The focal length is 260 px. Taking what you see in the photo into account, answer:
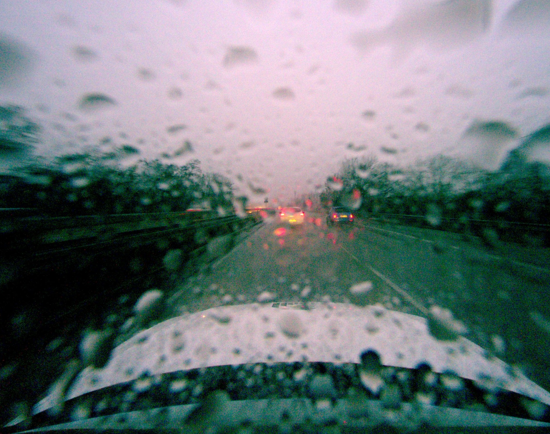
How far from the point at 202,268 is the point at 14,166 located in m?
25.1

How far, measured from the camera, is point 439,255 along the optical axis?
7533 mm

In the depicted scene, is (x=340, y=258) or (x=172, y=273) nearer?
(x=172, y=273)

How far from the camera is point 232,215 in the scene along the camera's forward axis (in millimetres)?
19191

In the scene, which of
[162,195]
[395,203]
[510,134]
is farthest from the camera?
[162,195]

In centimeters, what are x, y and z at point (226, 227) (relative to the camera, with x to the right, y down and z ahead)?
(-313, 64, 1767)

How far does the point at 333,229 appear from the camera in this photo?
58.6 feet

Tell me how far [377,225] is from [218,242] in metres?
11.2

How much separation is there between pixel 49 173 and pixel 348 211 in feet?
88.2

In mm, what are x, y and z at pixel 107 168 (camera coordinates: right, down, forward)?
(-19879, -5785, 32310)

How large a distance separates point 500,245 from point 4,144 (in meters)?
30.3

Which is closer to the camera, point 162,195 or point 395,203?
point 395,203

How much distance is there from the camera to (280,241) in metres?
17.2

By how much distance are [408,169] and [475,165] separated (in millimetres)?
9057

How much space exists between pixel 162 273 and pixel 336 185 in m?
13.7

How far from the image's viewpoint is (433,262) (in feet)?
21.6

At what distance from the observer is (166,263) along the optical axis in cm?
693

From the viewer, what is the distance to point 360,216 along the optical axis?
695 inches

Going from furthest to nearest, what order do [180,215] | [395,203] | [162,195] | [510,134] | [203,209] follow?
[162,195]
[395,203]
[203,209]
[510,134]
[180,215]

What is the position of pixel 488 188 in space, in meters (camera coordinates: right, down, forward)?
(15.17, -2.02, 17.59)

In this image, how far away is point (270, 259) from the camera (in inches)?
288

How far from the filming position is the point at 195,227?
10773mm

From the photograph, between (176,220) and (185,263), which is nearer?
(185,263)
